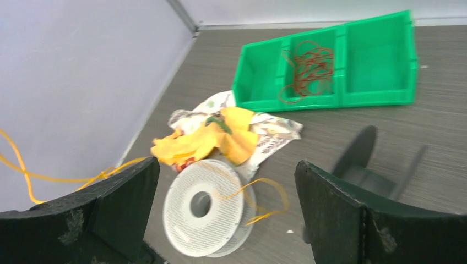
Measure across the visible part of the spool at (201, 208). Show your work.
Physical size ≈ 20.6 cm
Endpoints: (163, 208), (255, 208)
Size in pixels = 255 - 163 = 92 px
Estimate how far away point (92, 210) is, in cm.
7.8
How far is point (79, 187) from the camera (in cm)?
79.0
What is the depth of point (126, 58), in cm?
80.5
